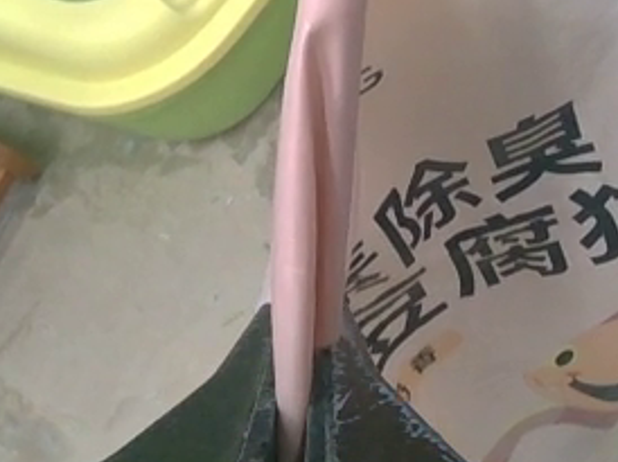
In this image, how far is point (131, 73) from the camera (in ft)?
1.198

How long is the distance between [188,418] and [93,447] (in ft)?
1.117

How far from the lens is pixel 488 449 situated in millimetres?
253

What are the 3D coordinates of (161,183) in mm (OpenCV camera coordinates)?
(-76, -25, 456)

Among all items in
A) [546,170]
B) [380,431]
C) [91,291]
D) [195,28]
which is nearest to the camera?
[380,431]

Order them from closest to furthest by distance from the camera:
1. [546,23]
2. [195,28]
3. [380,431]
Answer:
[380,431]
[546,23]
[195,28]

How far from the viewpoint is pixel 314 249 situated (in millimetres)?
115

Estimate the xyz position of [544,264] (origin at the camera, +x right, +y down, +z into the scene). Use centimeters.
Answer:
(5.4, 0.8, 19.8)

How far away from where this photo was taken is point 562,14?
15.8 centimetres

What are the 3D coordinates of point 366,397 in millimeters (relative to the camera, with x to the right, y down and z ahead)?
(7, 19, 101)

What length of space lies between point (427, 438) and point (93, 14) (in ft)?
1.011

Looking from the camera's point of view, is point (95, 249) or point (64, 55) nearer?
point (64, 55)

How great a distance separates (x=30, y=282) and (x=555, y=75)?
0.360m

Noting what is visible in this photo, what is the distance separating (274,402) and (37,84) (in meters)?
0.317

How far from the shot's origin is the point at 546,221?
0.618 ft

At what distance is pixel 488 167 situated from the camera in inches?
6.93

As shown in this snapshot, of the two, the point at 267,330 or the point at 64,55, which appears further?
the point at 64,55

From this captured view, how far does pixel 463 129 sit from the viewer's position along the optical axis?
0.168 meters

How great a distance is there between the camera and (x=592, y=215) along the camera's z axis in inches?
7.40

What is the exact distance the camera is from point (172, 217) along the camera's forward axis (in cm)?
44.5

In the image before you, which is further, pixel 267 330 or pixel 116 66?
pixel 116 66

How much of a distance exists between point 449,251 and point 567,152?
33 mm

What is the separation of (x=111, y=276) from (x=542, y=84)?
0.319m
